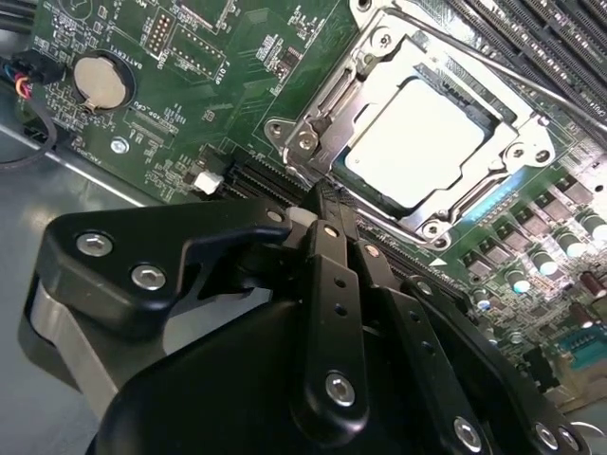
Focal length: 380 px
Question: How far into the scene is the spot at pixel (107, 145), counting from the camera?
[A] 16.5 cm
[B] 8.7 cm
Answer: [A] 16.5 cm

Question: Distance to the spot at pixel (572, 53) exceeds distance to the spot at pixel (251, 356) by how much?
[A] 6.0 cm
[B] 3.5 cm
[C] 10.4 cm
[D] 2.0 cm
Answer: [A] 6.0 cm

Question: From where this photo was taken, how far away is the spot at pixel (359, 78)?
[A] 25.3 cm
[B] 47.0 cm
[C] 7.3 cm
[D] 13.6 cm
Answer: [D] 13.6 cm

Question: Determine whether the spot at pixel (33, 167) is positioned at a distance of less than 40 cm from the camera.
[A] No
[B] Yes
Answer: [B] Yes

Question: Give an estimate of the distance between the spot at pixel (251, 356) and the spot at pixel (430, 86).
[A] 11.2 cm
[B] 5.2 cm
Answer: [A] 11.2 cm

Question: Could you estimate how far the spot at pixel (430, 86) is from the camera?
[A] 4.8 cm
[B] 22.3 cm
[C] 8.0 cm
[D] 13.3 cm
Answer: [D] 13.3 cm

Question: What depth does the camera see the spot at pixel (358, 240) at?
[A] 12.8 cm
[B] 25.5 cm
Answer: [A] 12.8 cm

